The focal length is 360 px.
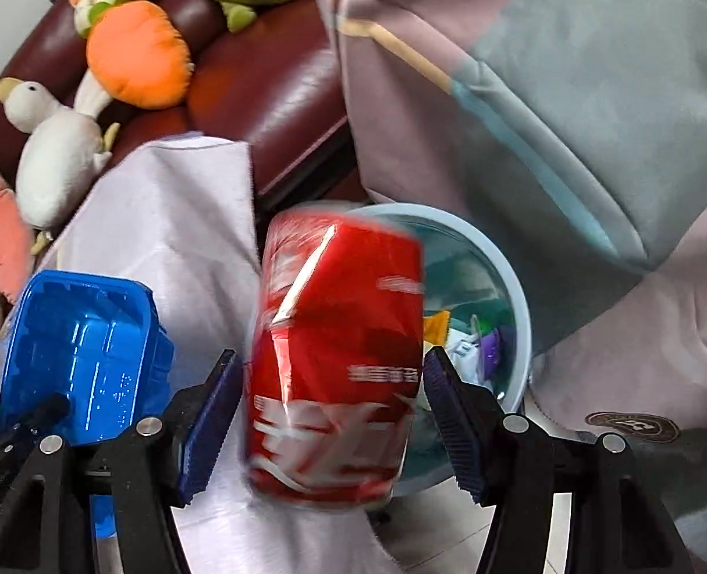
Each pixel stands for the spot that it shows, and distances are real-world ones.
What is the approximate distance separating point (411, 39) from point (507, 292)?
19.0cm

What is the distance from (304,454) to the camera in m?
0.091

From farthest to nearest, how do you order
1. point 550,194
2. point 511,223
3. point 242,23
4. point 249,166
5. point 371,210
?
point 242,23 → point 249,166 → point 371,210 → point 511,223 → point 550,194

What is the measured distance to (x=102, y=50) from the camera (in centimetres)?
55.4

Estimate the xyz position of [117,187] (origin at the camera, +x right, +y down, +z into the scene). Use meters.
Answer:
(-0.335, -0.138, 0.415)

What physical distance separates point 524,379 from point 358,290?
0.541 ft

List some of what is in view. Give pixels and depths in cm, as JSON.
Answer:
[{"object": "dented red soda can", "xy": [333, 367], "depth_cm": 9.6}, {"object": "tray", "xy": [77, 350], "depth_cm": 19.6}, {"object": "pale blue trash bin", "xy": [514, 286], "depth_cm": 23.4}]

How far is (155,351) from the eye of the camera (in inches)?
6.30

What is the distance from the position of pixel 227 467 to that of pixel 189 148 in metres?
0.450

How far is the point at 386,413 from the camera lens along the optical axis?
0.101 meters

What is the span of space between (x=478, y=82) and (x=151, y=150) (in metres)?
0.455

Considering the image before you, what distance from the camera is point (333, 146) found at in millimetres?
534

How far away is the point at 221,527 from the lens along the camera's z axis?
190 millimetres

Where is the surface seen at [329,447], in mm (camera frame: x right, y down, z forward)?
(-6, 45, 92)

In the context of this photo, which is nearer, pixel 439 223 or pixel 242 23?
pixel 439 223

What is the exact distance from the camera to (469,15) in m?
0.163

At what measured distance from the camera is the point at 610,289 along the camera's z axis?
6.33 inches

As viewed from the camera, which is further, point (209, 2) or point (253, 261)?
point (209, 2)
